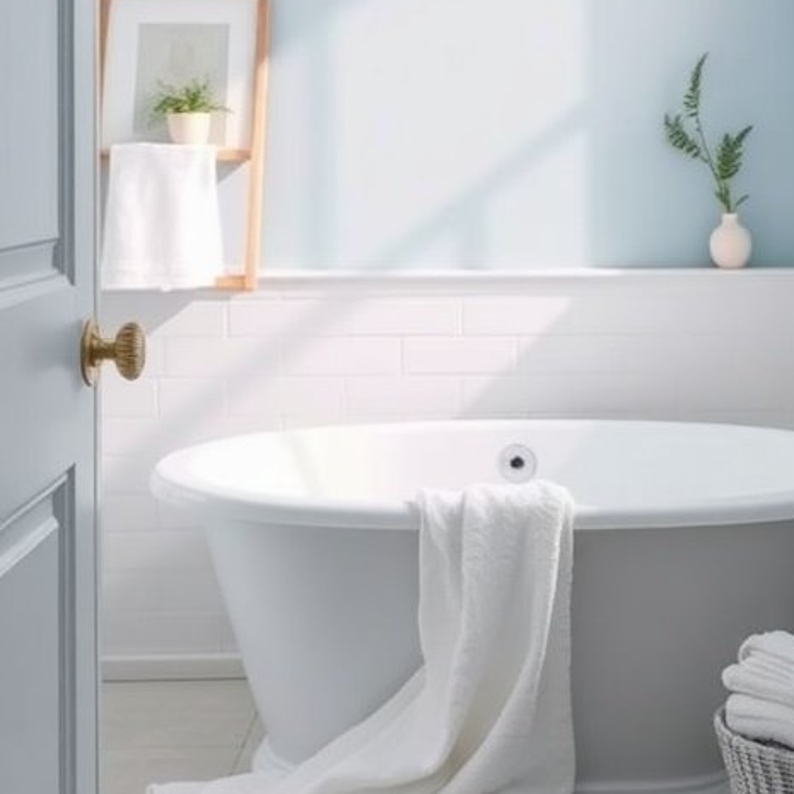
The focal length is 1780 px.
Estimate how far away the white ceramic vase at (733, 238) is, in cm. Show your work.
Edges: (730, 212), (730, 270)
Physical span ≈ 13.7 cm
Span in the image = 270 − 212 = 58 px
Distance = focal length × physical span ÷ span in the image = 1780 × 13.7 ÷ 58 = 420.4 cm
